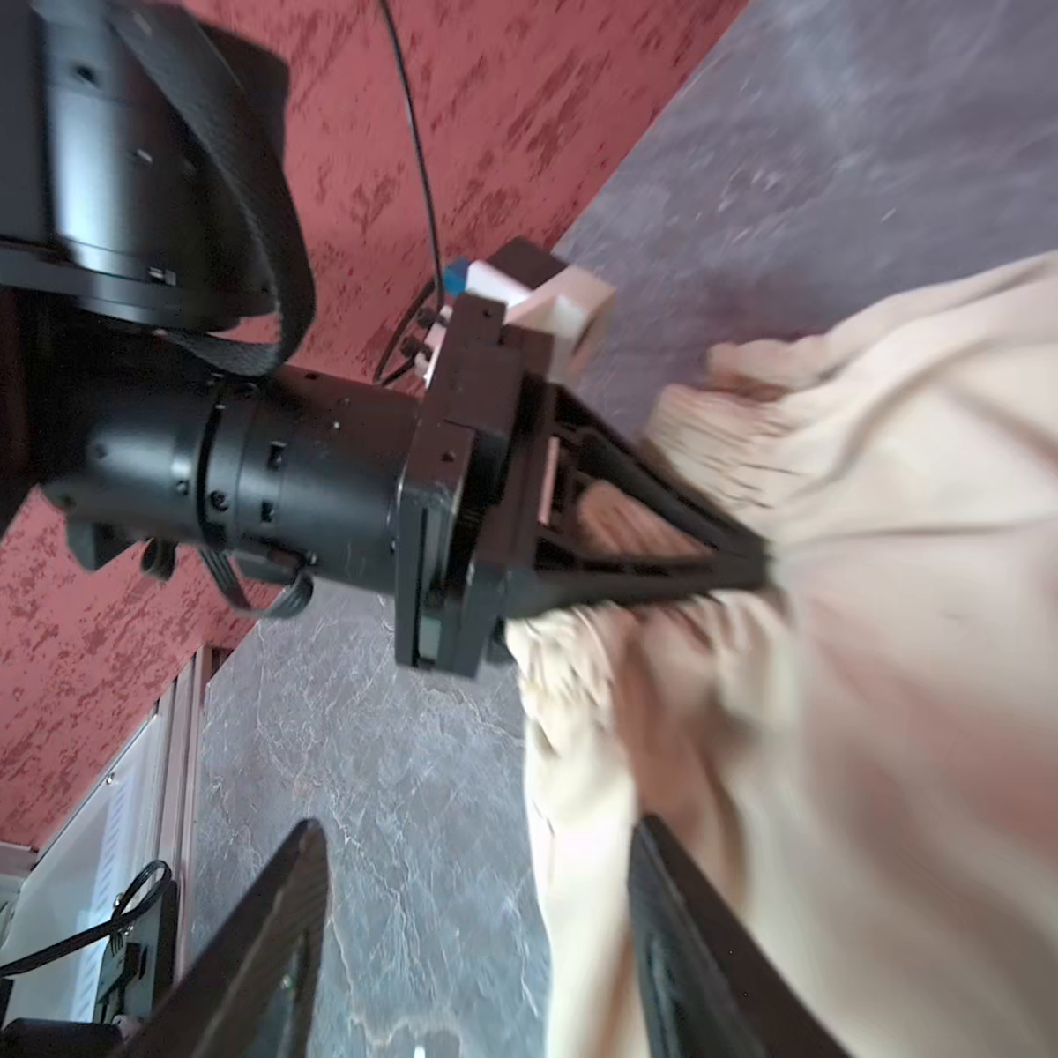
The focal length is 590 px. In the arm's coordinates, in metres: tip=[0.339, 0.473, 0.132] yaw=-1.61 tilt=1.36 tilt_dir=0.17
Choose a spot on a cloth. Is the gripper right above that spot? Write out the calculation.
Cloth: pixel (905, 799)
Where the gripper would land: (765, 971)
Offset right in the image ≈ 0.050 m
Offset up in the image ≈ 0.021 m
Image right, in the arm's axes = (cos(yaw), sin(yaw)) = (cos(-1.61), sin(-1.61)) = (-0.039, -0.999)
Image up, in the arm's axes = (-sin(yaw), cos(yaw)) = (0.999, -0.039)
Move = offset right · image right + offset up · image up = 0.050 · (-0.039, -0.999) + 0.021 · (0.999, -0.039) = (0.019, -0.051) m
New position = tip + move = (0.339, 0.473) + (0.019, -0.051) = (0.358, 0.422) m
Distance to move = √(0.019² + (-0.051)²) = 0.054 m
Lined up (within 0.02 m)? 0.054 ≥ 0.02, so no
